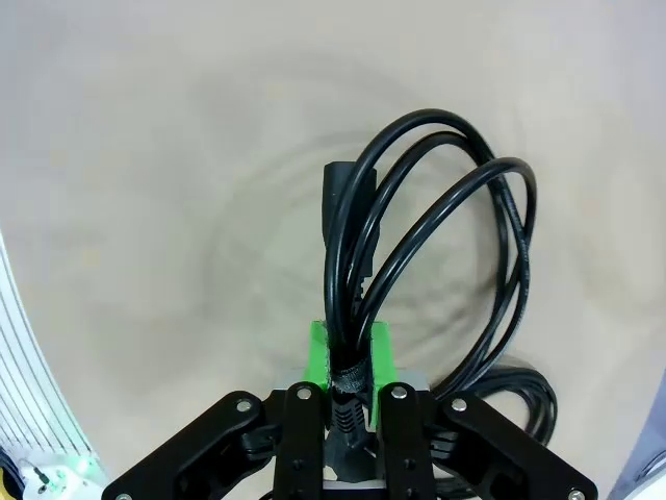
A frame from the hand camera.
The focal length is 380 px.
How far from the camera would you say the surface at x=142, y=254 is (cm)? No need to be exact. 21 centimeters
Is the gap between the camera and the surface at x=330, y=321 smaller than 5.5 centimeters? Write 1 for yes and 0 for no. 0
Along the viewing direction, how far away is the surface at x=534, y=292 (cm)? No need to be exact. 24 centimeters
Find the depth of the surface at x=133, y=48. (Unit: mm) 175 millimeters
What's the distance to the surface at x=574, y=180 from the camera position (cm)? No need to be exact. 22 centimeters
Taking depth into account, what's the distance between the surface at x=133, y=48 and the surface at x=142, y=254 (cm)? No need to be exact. 13 centimeters
